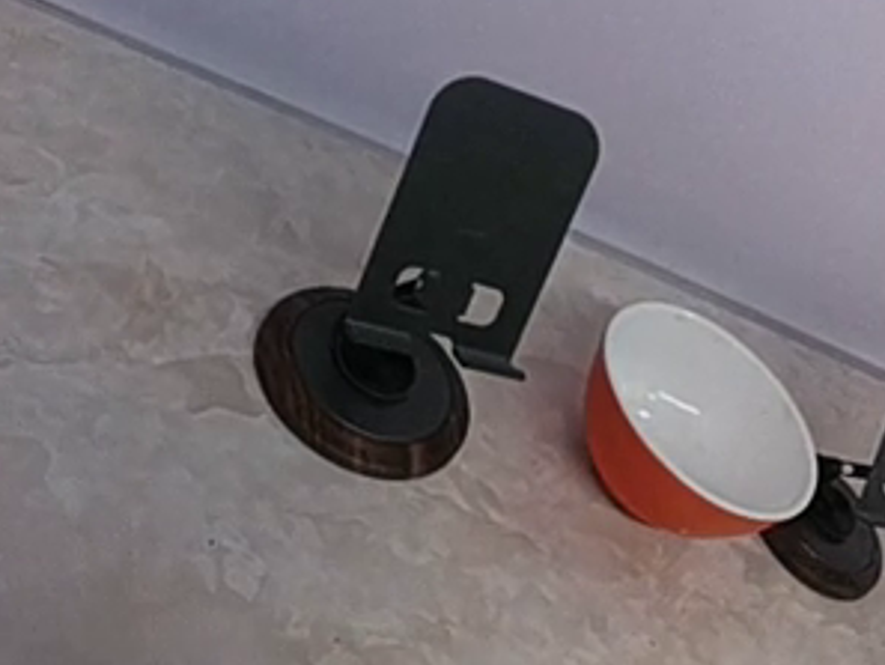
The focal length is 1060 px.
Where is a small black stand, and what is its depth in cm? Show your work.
Location: (362, 383)
Edge pixels: (316, 448), (573, 112)
Size in pixels = √((573 - 316)² + (448 - 112)²) = 423 px
Actual size ≈ 15.1 cm
Depth = focal length · actual size / size in pixels = 1060 · 15.1 / 423 = 37.8 cm
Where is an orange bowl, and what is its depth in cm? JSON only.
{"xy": [692, 427], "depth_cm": 47.2}
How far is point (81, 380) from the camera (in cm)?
34.6
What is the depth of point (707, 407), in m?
0.475
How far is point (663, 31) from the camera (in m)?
0.549
